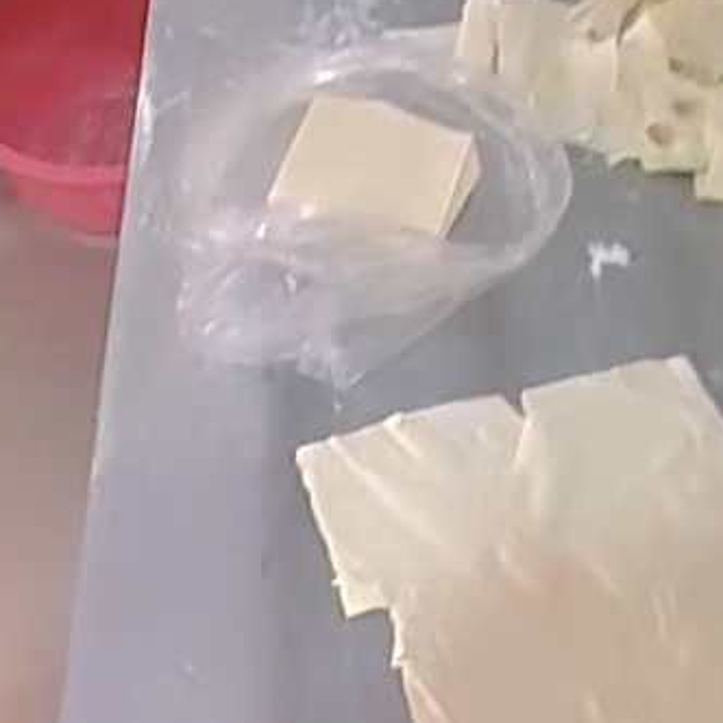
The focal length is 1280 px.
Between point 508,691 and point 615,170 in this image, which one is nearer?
point 508,691

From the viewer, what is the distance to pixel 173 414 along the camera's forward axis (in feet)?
2.02

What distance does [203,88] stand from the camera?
75.1cm

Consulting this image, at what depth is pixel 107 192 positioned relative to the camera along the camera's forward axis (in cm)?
158.8

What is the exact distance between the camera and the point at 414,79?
0.68 m

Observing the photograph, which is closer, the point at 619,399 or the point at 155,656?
the point at 155,656

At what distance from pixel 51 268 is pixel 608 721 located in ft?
4.05

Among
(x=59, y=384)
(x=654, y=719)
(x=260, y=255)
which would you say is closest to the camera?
(x=654, y=719)

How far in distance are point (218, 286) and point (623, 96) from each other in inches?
10.44

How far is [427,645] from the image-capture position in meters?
0.54

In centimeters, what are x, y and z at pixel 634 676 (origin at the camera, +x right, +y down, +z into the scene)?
(11.2, 12.9, 52.8)

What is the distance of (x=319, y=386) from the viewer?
0.62 meters

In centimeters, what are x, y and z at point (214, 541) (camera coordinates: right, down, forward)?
(-6.5, 7.9, 57.3)

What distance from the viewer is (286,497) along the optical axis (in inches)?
23.04

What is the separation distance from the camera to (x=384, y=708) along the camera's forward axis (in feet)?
1.73

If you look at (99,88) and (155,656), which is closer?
(155,656)

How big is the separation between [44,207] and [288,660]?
1.20m

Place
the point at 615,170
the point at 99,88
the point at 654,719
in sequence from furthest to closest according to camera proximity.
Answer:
the point at 99,88 → the point at 615,170 → the point at 654,719

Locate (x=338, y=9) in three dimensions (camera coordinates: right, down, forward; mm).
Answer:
(-14, -220, 794)

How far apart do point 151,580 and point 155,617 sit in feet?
0.06

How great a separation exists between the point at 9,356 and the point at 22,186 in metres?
0.23

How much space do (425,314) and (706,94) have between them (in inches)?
9.33

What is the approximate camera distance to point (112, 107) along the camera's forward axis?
1.98 meters
